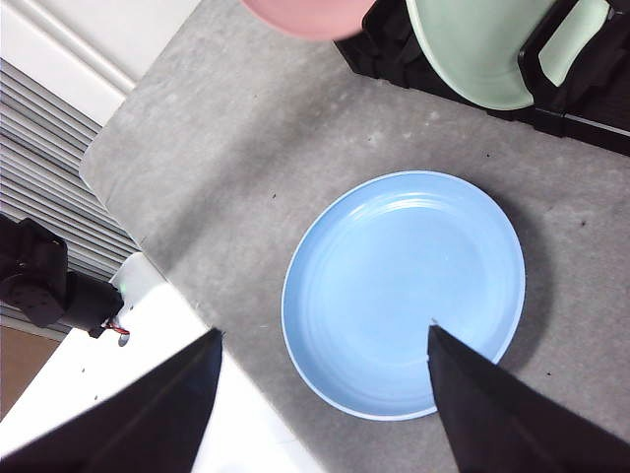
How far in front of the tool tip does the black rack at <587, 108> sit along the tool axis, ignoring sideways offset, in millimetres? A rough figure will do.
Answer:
239 millimetres
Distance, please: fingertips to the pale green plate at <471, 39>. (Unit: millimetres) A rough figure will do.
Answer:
280 millimetres
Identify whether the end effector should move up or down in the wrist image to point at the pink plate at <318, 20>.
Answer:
up
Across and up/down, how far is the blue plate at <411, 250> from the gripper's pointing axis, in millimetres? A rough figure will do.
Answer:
right by 73 millimetres; down by 73 millimetres
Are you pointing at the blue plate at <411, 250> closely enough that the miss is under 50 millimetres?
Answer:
no
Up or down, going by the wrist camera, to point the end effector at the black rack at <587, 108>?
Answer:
up
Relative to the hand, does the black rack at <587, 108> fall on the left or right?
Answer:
right
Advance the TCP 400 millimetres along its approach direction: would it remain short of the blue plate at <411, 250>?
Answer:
no
